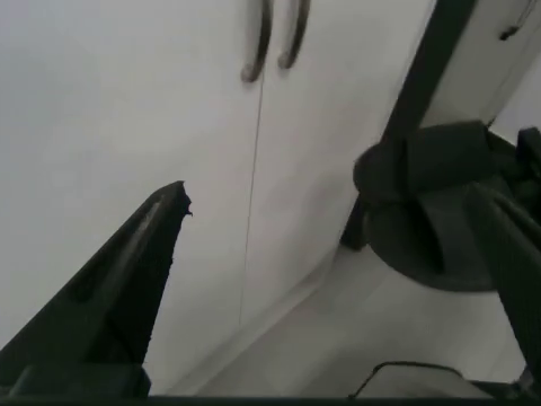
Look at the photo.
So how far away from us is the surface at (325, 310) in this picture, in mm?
Its depth is about 859 millimeters.

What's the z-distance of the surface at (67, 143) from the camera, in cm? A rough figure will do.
Somewhere near 17 centimeters.

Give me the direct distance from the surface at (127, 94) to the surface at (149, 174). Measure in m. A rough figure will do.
approx 0.05 meters

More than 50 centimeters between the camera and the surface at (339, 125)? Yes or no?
No

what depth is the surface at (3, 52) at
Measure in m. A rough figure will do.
0.14 meters or so.

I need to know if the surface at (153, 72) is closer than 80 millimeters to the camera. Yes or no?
No

